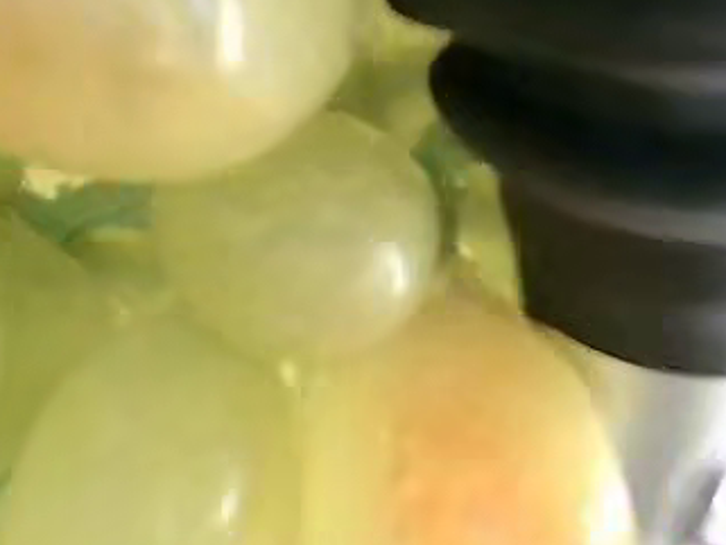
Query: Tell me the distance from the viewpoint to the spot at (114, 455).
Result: 7.3 centimetres.
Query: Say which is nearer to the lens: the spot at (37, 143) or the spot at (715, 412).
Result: The spot at (37, 143).
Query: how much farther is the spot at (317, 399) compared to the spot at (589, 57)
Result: 2.1 centimetres.
